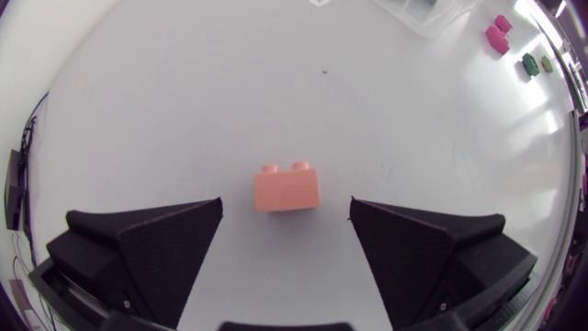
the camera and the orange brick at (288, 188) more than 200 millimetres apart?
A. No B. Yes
A
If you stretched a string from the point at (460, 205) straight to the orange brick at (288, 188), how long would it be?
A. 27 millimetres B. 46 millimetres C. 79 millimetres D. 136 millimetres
D
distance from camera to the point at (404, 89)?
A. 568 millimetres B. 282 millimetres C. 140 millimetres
C
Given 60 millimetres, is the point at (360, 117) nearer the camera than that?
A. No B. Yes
A
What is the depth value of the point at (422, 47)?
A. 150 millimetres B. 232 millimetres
A
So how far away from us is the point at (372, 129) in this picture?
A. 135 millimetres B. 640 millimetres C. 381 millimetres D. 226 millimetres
A
